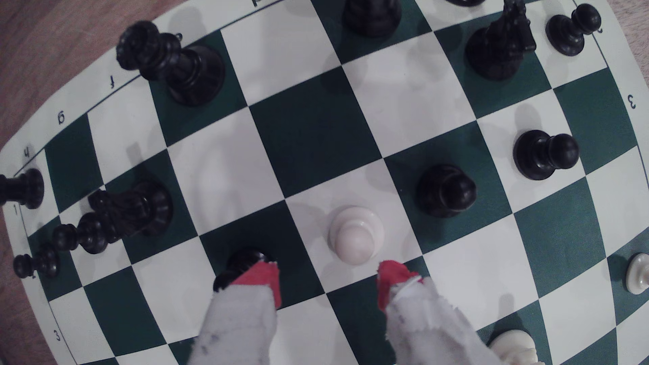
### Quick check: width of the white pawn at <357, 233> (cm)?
2 centimetres

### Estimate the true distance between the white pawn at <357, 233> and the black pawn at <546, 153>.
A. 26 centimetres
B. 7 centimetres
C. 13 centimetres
B

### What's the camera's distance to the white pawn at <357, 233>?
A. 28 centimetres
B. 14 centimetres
B

